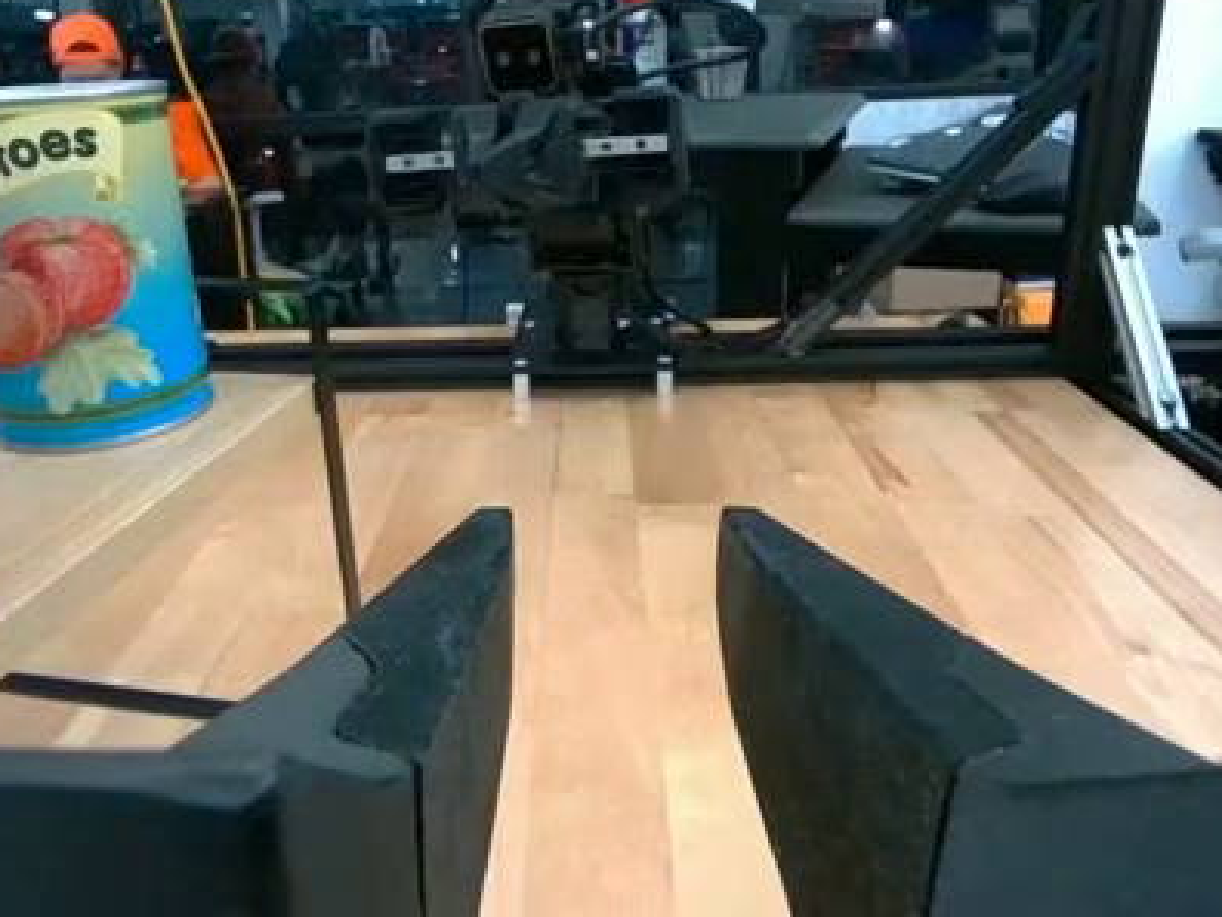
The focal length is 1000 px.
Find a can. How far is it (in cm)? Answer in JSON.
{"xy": [54, 180], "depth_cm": 26.0}
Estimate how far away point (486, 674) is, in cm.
8.1
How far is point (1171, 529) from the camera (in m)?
0.514
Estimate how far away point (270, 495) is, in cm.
60.3
